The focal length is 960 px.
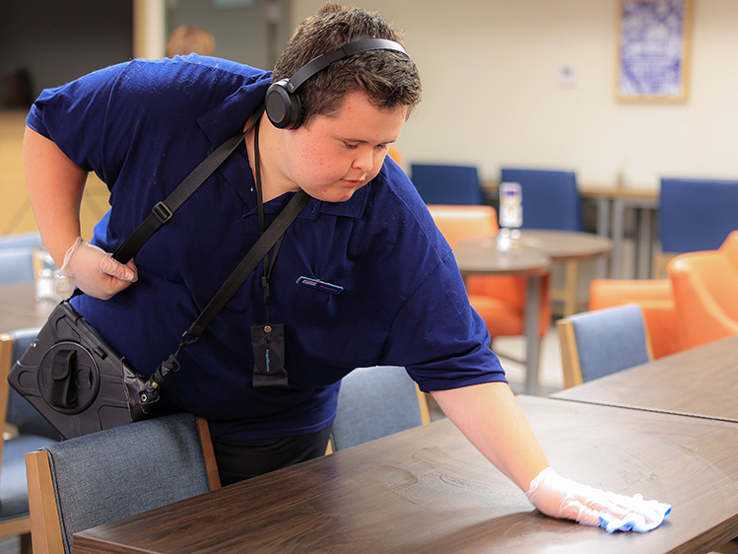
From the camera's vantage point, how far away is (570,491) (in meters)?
1.33

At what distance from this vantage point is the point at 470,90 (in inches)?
305

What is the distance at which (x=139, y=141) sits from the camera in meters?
1.47

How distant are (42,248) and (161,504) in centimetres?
306

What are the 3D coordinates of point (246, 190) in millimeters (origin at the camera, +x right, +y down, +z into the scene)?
(-186, -131, 1460)

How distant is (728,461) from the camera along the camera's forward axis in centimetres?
159

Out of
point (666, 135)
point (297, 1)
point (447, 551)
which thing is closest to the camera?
point (447, 551)

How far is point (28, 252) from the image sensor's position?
4049mm

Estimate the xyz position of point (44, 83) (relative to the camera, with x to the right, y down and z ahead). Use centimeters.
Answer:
(-217, -130, 639)

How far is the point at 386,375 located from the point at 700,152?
536cm

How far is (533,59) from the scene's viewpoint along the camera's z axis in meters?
7.46

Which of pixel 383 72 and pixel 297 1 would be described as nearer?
pixel 383 72

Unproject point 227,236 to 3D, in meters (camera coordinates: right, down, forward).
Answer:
(-0.22, -0.06, 1.47)

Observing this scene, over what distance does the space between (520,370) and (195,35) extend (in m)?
2.69

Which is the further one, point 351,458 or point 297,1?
point 297,1

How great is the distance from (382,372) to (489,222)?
312cm

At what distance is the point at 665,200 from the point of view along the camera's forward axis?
6.26 meters

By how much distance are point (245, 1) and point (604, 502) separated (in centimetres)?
708

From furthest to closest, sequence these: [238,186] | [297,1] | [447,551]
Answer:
[297,1], [238,186], [447,551]

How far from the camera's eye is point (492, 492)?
4.71 feet

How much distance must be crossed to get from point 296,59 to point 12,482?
1.52 meters

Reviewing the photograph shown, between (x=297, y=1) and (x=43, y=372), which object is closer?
(x=43, y=372)

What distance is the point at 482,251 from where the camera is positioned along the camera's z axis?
177 inches
